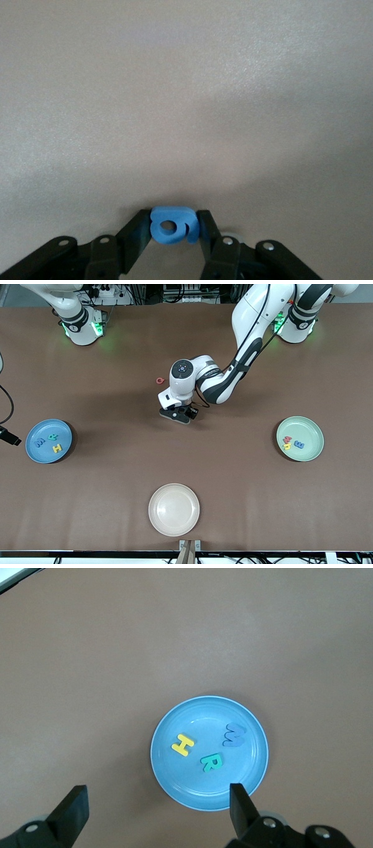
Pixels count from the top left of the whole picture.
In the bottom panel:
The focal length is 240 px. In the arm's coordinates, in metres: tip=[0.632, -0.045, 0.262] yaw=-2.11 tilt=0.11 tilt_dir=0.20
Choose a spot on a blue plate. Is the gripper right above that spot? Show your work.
Blue plate: at (193, 718)
Spot straight below the gripper: (179, 728)
Gap right in the image ~ 0.026 m
Gap up in the image ~ 0.018 m
Image right, in the arm's axes = (cos(yaw), sin(yaw)) = (cos(-2.11), sin(-2.11)) = (-0.513, -0.858)
Image up, in the arm's axes = (-sin(yaw), cos(yaw)) = (0.858, -0.513)
Move = gap right * image right + gap up * image up = 0.026 * (-0.513, -0.858) + 0.018 * (0.858, -0.513) = (0.002, -0.032) m
Target = tip + move = (0.632, -0.045) + (0.002, -0.032) = (0.634, -0.077) m
Length of the move = sqrt(0.002**2 + (-0.032)**2) = 0.032 m
Lined up (within 0.02 m)? 0.032 >= 0.02, so no
